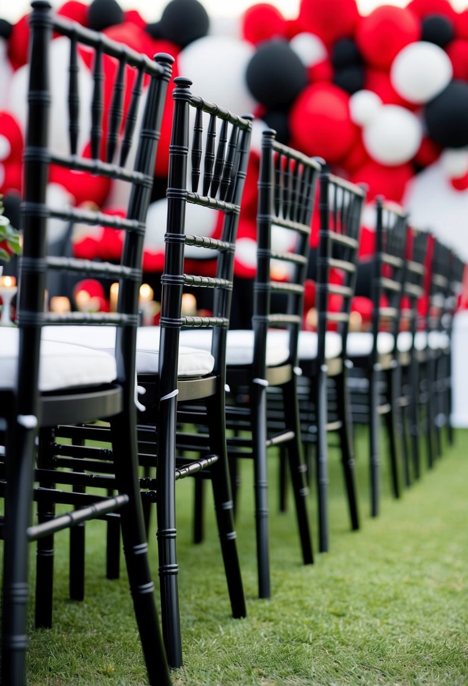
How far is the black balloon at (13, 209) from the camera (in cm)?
403.5
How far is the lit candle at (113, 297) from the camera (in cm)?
222.3
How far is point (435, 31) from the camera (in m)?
4.61
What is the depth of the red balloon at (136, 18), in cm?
507.0
